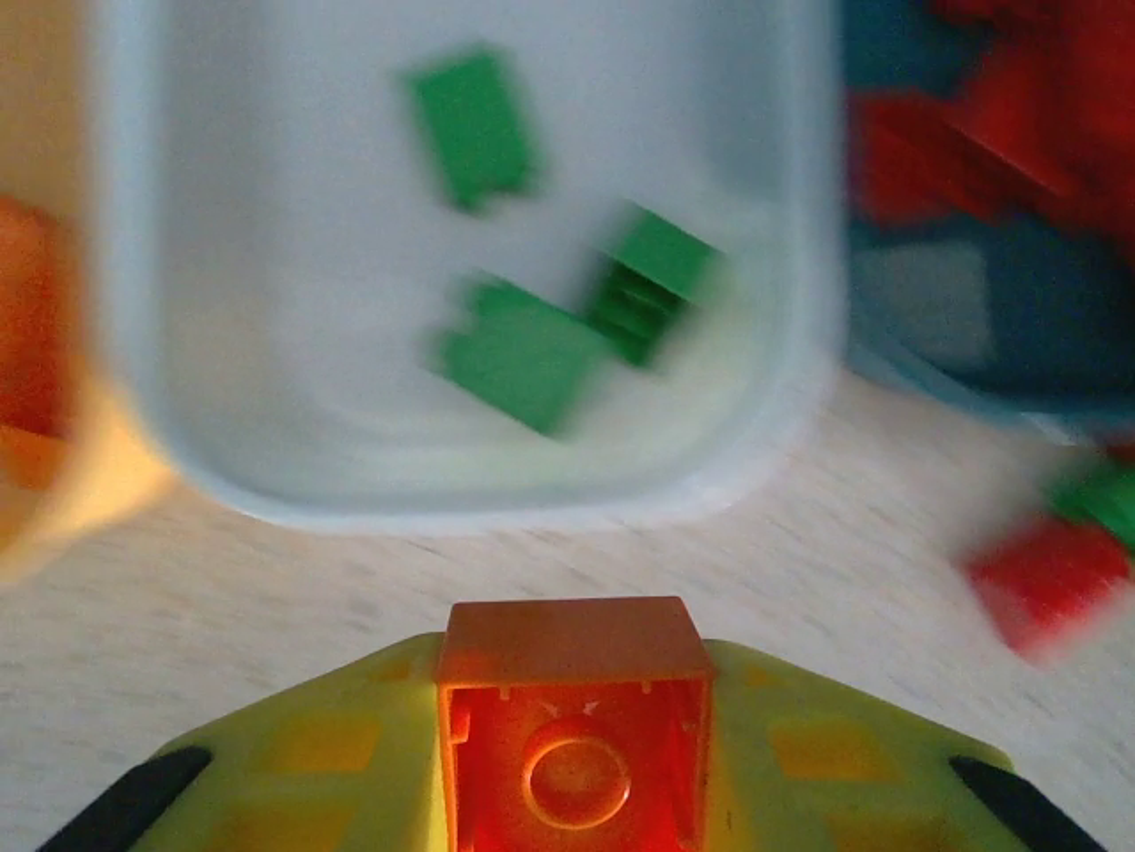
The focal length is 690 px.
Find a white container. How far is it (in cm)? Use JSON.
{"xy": [781, 426], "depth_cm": 15.3}
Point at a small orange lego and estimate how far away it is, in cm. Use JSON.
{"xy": [573, 755], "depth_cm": 7.6}
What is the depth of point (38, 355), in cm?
19.6
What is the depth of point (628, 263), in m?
0.186
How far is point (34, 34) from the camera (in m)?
0.217
